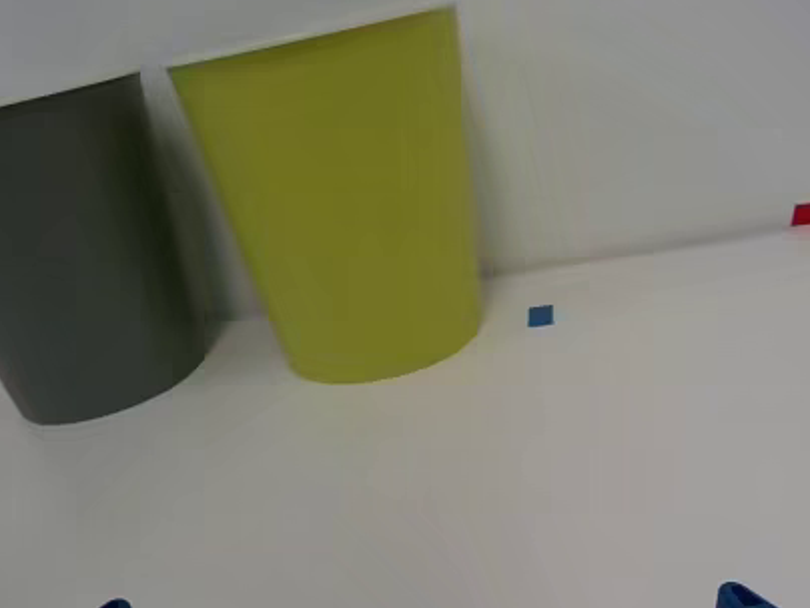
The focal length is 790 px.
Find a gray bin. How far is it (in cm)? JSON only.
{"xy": [69, 267], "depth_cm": 53.8}
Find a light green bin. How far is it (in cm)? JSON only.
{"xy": [349, 207], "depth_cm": 49.0}
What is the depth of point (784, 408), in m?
0.427
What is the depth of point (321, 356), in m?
0.556
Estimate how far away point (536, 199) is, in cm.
66.2
